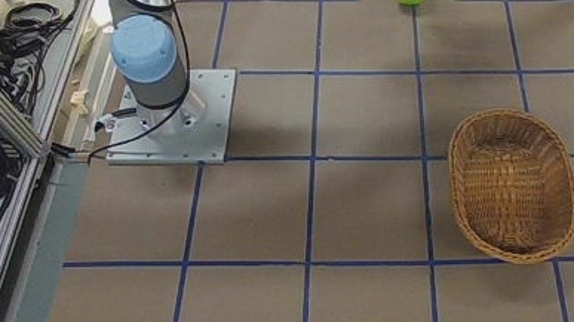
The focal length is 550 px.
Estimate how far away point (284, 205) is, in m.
1.123
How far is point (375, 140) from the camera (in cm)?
120.7
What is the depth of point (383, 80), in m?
1.280
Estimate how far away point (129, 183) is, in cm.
115.2
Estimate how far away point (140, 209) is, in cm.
112.0
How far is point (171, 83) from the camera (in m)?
1.087
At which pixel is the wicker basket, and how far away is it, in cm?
(513, 177), 113.3 cm
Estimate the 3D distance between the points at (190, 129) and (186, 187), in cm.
13.5
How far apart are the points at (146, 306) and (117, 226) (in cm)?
18.6
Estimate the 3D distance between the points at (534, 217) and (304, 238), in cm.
45.9
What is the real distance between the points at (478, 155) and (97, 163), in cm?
81.7
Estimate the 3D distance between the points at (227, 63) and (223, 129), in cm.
20.0
